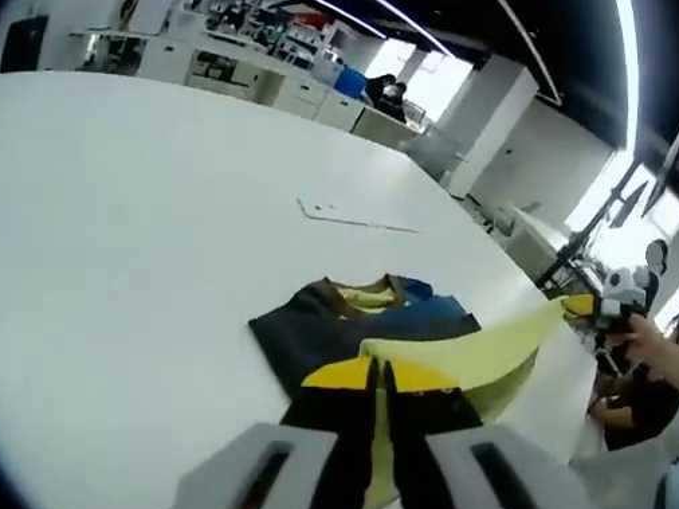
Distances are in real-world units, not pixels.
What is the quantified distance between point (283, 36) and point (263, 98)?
3136 mm

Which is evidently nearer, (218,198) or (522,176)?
(218,198)

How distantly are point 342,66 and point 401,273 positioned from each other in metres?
2.493

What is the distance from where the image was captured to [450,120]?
393.6 centimetres

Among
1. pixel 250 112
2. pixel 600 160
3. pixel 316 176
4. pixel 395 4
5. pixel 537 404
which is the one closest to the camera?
pixel 537 404

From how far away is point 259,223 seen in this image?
0.390m

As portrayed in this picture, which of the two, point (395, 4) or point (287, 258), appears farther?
point (395, 4)

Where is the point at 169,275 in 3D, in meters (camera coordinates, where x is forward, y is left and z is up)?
(0.256, 0.178, -0.024)

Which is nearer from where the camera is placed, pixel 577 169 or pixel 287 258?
pixel 287 258

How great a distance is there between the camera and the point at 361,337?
11.86 inches

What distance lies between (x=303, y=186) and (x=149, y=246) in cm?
33.1

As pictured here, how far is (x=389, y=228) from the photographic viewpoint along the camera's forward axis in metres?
0.570

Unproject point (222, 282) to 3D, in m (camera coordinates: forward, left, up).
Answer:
(0.285, 0.127, -0.031)

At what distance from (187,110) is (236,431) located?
0.675 metres

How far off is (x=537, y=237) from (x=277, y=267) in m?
2.156

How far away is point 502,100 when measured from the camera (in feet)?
10.442

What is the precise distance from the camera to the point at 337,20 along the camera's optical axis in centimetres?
492.9

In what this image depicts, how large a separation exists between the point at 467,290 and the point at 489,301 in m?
0.065

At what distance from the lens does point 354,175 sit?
706 mm

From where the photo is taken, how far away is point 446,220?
787mm

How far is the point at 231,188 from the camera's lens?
419 mm

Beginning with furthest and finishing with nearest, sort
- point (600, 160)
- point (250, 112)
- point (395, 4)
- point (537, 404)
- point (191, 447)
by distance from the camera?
point (395, 4)
point (600, 160)
point (250, 112)
point (537, 404)
point (191, 447)

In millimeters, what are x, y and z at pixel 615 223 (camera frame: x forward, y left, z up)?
(1154, -1753, 174)
